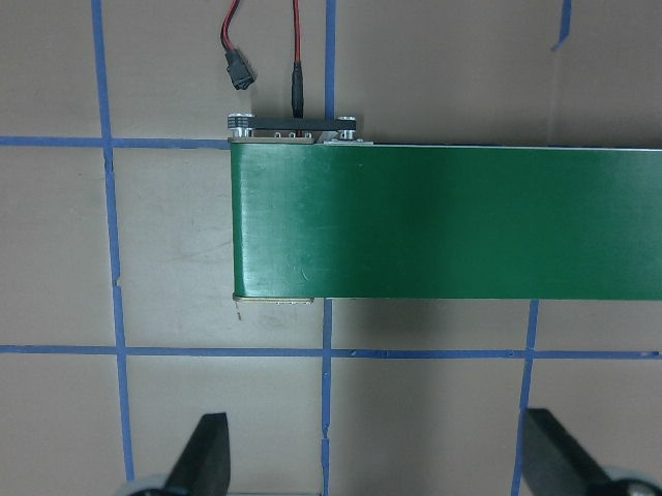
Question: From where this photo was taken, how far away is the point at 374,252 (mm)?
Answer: 470 mm

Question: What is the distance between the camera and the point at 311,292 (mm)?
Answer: 476 mm

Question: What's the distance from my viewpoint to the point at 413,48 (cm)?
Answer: 50.2 cm

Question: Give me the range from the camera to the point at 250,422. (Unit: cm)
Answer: 58.3 cm

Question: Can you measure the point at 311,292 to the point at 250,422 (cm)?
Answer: 21.3 cm

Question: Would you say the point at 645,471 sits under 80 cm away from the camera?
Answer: yes

